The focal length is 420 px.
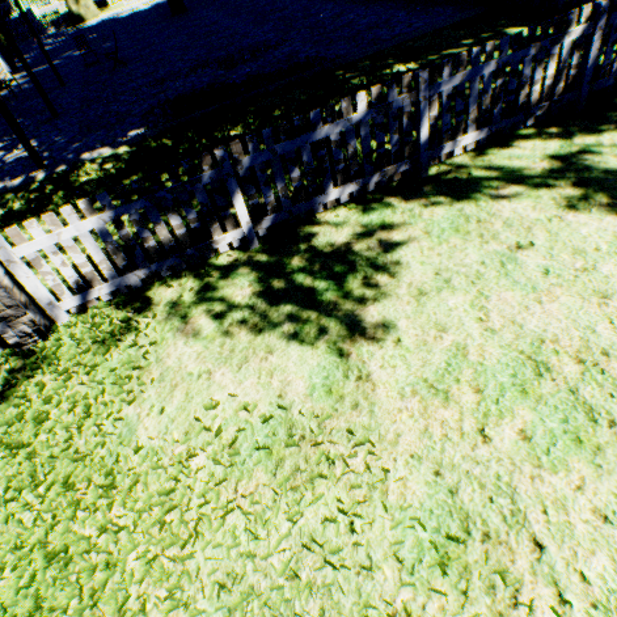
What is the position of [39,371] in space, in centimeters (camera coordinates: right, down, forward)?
(-299, 70, 452)

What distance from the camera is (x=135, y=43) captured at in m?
19.8

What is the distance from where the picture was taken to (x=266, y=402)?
363 cm

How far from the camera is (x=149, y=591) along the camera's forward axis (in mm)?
2730

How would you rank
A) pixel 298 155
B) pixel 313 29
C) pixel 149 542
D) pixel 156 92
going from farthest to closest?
pixel 313 29, pixel 156 92, pixel 298 155, pixel 149 542

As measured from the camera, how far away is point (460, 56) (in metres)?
5.04

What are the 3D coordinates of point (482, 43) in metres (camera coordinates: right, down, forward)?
(3.66, -5.58, 9.10)

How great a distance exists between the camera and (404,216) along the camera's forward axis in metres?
5.20

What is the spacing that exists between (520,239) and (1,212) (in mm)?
9146

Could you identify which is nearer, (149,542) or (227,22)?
(149,542)

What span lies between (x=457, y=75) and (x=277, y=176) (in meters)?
2.47

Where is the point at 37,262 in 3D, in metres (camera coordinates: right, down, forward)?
(-3.00, -0.50, 4.51)

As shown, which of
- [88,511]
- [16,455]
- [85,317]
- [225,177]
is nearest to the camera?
[88,511]

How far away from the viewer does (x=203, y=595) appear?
2.60 m

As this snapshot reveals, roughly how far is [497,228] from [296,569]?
3.88m

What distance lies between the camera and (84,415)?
12.6 feet

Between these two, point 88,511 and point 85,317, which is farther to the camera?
point 85,317

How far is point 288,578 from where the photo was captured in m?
2.64

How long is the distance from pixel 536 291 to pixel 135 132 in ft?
31.3

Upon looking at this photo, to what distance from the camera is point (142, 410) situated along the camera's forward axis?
384 centimetres

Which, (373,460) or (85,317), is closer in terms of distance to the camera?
(373,460)

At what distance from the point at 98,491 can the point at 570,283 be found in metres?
4.46

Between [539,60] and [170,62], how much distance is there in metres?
13.5
